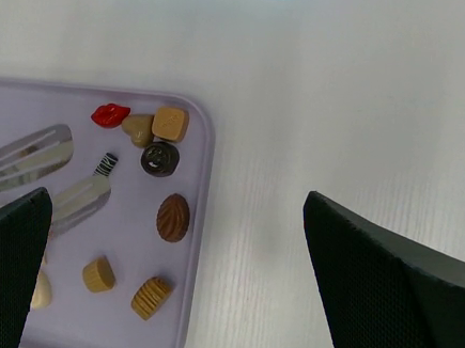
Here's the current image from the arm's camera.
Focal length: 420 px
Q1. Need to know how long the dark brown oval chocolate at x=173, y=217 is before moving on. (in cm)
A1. ~3.5 centimeters

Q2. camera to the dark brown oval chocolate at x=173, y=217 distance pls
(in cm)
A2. ~30.9 centimeters

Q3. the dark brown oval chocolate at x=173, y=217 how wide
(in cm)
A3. ~2.4 centimeters

